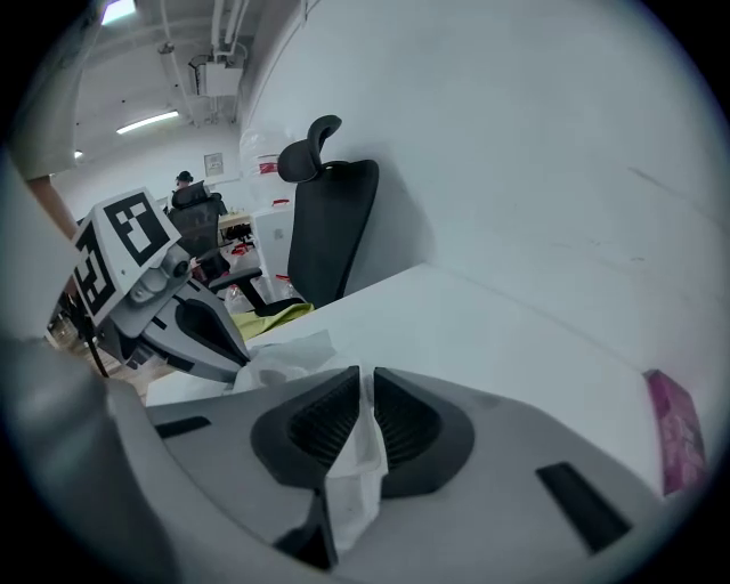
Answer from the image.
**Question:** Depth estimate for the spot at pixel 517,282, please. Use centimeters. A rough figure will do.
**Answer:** 28

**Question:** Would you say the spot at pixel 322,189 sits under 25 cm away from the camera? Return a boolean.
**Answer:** False

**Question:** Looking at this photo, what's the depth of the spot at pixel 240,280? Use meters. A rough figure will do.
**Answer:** 0.67

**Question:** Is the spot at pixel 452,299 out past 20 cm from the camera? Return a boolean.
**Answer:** True

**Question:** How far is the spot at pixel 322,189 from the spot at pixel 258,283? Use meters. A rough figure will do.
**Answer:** 0.87

